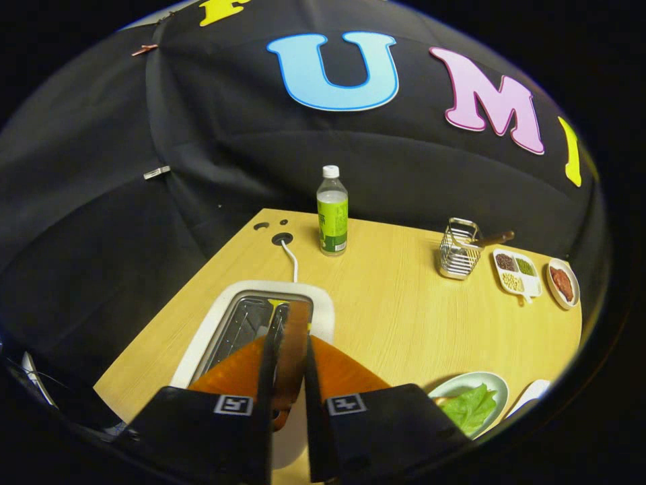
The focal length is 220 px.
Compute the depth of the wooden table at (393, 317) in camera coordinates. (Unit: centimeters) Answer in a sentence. The distance between the lens and the wooden table at (393, 317) is 34.2 cm.
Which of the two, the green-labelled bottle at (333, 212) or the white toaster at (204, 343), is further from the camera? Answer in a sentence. Between the green-labelled bottle at (333, 212) and the white toaster at (204, 343), the more distant from the lens is the green-labelled bottle.
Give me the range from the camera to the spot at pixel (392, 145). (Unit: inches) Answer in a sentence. The spot at pixel (392, 145) is at a depth of 18.7 in.
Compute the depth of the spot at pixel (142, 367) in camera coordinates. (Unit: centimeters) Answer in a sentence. Along the camera's viewing axis, the spot at pixel (142, 367) is 22.4 cm out.
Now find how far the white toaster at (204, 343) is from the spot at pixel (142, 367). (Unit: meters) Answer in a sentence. The distance separating the spot at pixel (142, 367) and the white toaster at (204, 343) is roughly 0.280 m.
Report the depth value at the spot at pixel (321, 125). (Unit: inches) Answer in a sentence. The depth of the spot at pixel (321, 125) is 19.0 in.
